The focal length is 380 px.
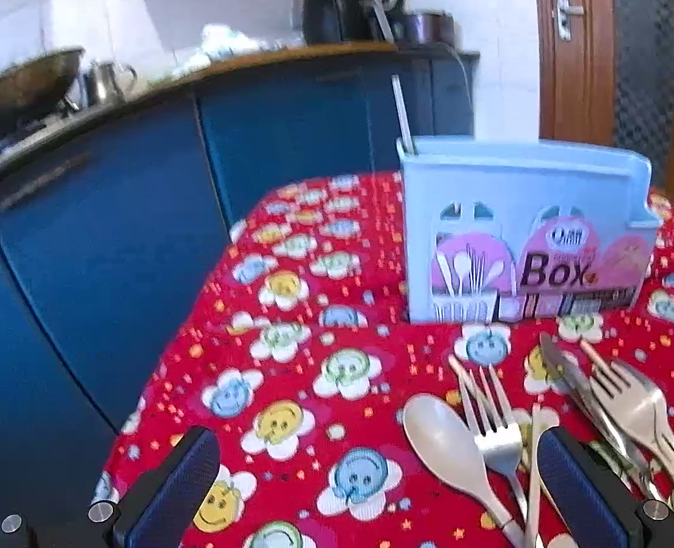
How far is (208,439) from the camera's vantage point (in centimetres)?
9.9

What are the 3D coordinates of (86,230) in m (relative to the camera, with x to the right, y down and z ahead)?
(-0.376, -0.076, 0.475)

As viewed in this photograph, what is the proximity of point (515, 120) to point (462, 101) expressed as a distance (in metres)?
0.24

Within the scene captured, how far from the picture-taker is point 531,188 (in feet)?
0.62

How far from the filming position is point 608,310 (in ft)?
0.74

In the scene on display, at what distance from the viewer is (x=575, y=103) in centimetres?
113.4

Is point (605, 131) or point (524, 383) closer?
point (524, 383)

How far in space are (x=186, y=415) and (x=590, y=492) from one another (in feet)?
0.70

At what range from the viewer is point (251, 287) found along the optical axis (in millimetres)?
321

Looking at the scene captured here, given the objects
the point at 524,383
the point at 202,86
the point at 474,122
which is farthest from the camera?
the point at 474,122

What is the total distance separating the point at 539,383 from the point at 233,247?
31.1cm

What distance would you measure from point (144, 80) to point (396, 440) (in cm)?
113.7

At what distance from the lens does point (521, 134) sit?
4.491ft

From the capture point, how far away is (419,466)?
0.523ft

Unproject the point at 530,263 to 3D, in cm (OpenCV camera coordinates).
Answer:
(11.8, -0.9, 21.1)

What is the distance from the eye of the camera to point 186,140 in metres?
0.57

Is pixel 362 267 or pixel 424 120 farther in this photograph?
pixel 424 120

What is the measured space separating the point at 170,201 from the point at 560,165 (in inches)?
22.45

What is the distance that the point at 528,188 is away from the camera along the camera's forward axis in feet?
0.63

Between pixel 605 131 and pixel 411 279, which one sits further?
pixel 605 131

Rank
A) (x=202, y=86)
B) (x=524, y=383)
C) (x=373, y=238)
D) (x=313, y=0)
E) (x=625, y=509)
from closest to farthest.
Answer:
(x=625, y=509) → (x=524, y=383) → (x=373, y=238) → (x=202, y=86) → (x=313, y=0)

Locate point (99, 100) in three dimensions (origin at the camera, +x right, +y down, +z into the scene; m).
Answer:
(-0.600, -0.446, 0.736)

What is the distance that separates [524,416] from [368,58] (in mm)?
937
